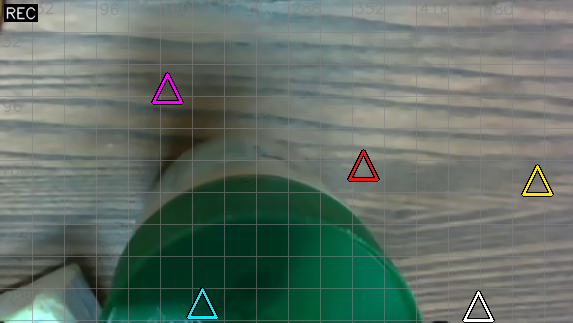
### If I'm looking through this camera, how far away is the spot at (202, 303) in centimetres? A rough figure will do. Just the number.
8

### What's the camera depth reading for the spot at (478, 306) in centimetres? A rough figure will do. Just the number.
19

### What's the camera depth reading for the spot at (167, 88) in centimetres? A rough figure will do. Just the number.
16

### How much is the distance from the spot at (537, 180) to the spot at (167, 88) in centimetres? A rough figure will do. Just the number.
14

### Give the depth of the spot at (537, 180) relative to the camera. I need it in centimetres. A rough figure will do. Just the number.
19

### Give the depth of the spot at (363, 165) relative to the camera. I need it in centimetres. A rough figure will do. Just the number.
17

